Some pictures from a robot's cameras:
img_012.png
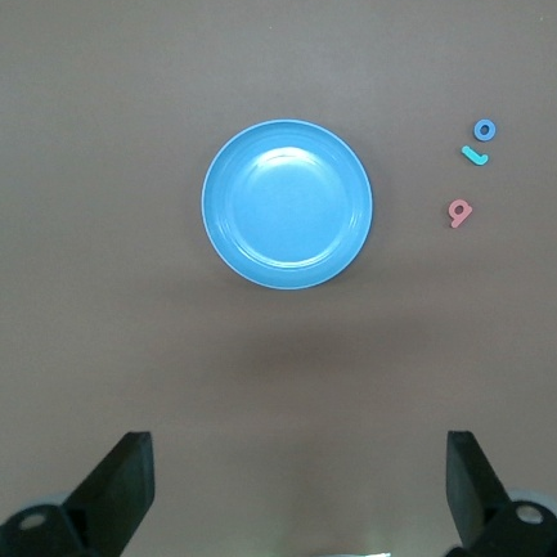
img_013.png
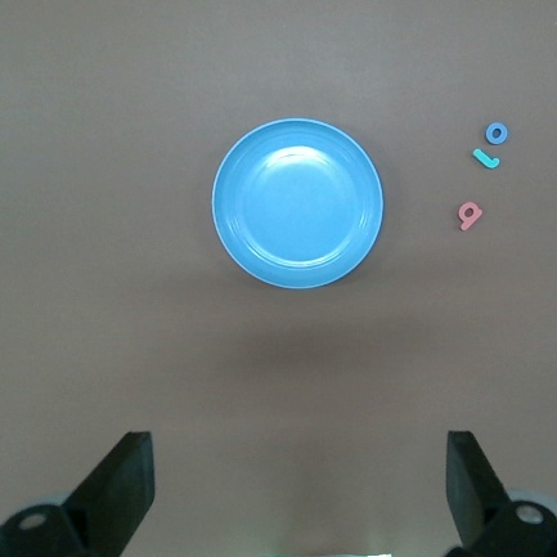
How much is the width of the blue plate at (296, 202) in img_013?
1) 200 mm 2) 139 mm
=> 1)
